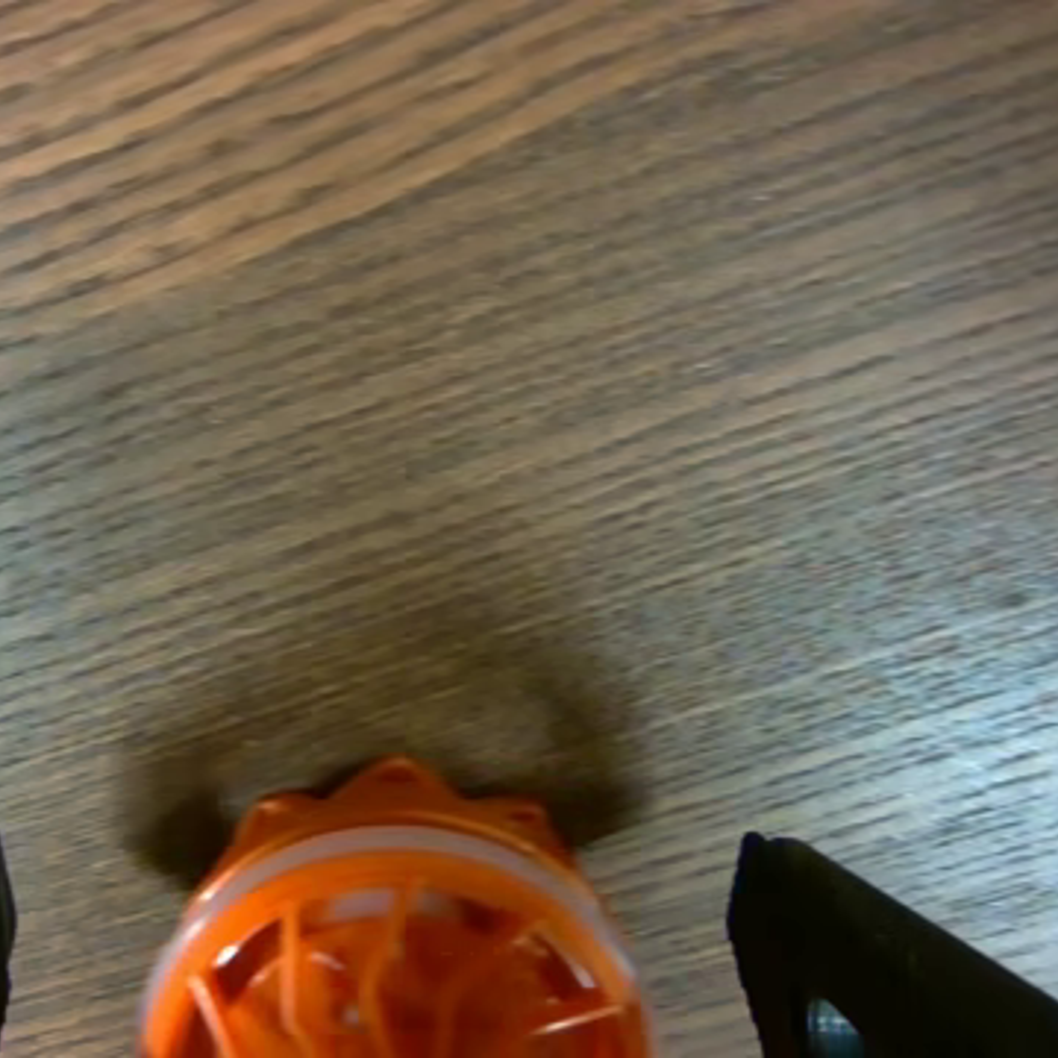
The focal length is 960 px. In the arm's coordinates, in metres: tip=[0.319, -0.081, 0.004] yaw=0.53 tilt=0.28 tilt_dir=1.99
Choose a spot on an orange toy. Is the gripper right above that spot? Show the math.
Orange toy: pixel (395, 936)
Spot straight below the gripper: (394, 875)
Gap right in the image ≈ 0.001 m
Gap up in the image ≈ -0.001 m
Image right, in the arm's axes = (cos(yaw), sin(yaw)) = (cos(0.53), sin(0.53)) = (0.863, 0.506)
Image up, in the arm's axes = (-sin(yaw), cos(yaw)) = (-0.506, 0.863)
Move = gap right × image right + gap up × image up = 0.001 × (0.863, 0.506) + (-0.001) × (-0.506, 0.863) = (0.001, 0.000) m
Goal = tip + move = (0.319, -0.081) + (0.001, 0.000) = (0.320, -0.081) m
Distance to move = √(0.001² + 0.000²) = 0.001 m
Lined up (within 0.02 m)? 0.001 < 0.02, so yes
